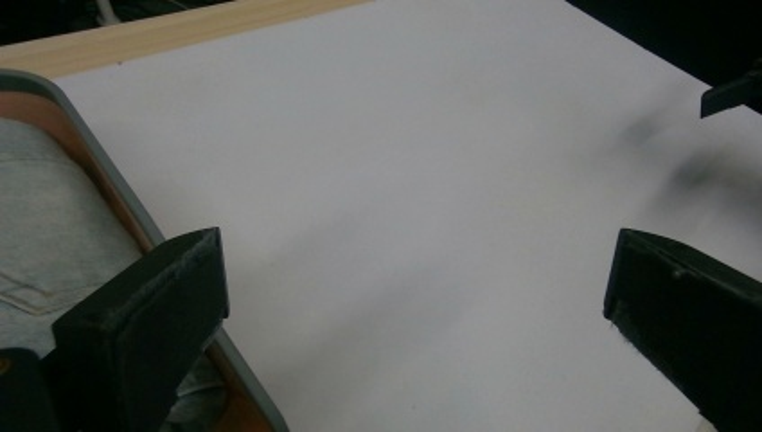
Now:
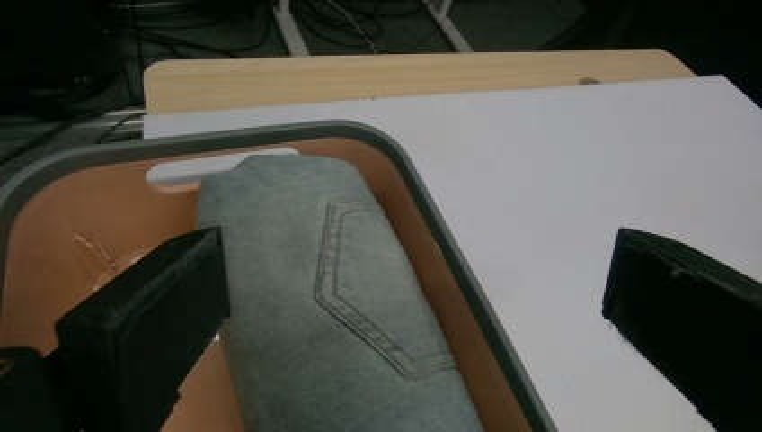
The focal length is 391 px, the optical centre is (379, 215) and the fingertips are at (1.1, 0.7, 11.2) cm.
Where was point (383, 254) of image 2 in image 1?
[33, 199]
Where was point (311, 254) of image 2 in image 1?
out of view
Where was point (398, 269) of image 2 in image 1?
[53, 210]
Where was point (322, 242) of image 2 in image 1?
out of view
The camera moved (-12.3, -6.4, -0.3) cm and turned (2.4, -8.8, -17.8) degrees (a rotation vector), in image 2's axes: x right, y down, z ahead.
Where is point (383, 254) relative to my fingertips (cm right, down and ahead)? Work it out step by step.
Same point in image 1: (33, 199)
Lens distortion: small
With the camera's turn undone = (33, 199) rotated by (-2.4, 8.8, 17.8) degrees = (145, 131)
Shift in x = 145 - 383 = -238 px
Pixels from centre = 145 - 379 = -234 px
Depth = (focal length * move right - pixels from centre * move ahead) / shift = (391 * (-12.3) - (-234) * (-0.3)) / (-238) = (-4809.3 - 70.2) / (-238) = -4879.5 / (-238) = 20.5 cm
Right of the camera = (x - centre x) * depth / focal length = (383 - 379) * 20.5 / 391 = 0.2 cm
Down from the camera = (y - centre y) * depth / focal length = (254 - 215) * 20.5 / 391 = 2.0 cm
From the fingertips = (right, down, depth) - fingertips = (0.2, 2.0, 20.5) - (1.1, 0.7, 11.2) = (-0.9, 1.3, 9.3) cm
Between the fingers? no
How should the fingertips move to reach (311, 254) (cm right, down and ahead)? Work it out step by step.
Same point in image 1: out of view, so can't triangulate
Depth: about 18.8 cm
Right of the camera = (x - centre x) * depth / focal length = (311 - 379) * 18.8 / 391 = -3.3 cm
Down from the camera = (y - centre y) * depth / focal length = (254 - 215) * 18.8 / 391 = 1.9 cm
From the fingertips = (right, down, depth) - fingertips = (-3.3, 1.9, 18.8) - (1.1, 0.7, 11.2) = (-4.4, 1.2, 7.6) cm
Between the fingers? no
